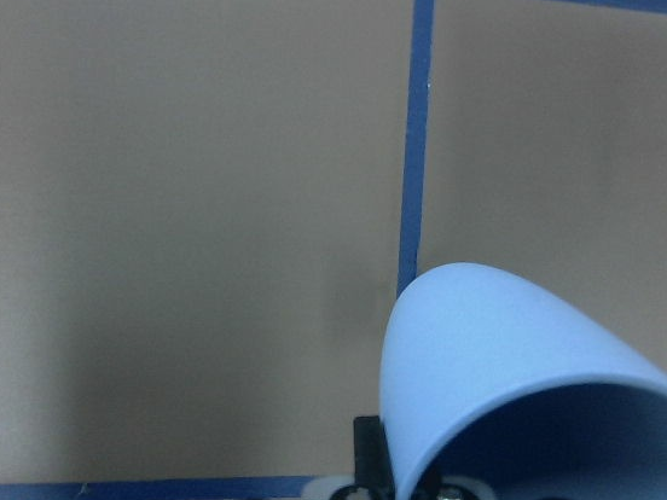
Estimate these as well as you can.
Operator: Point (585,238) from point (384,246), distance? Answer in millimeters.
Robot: They're about 99 mm apart.
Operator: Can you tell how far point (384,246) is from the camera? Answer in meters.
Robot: 0.254 m from the camera.
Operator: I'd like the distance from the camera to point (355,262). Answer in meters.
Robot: Somewhere near 0.252 m.
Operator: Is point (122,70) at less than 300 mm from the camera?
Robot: yes
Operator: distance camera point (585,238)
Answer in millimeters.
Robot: About 266 mm.
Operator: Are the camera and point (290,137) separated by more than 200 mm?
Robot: yes
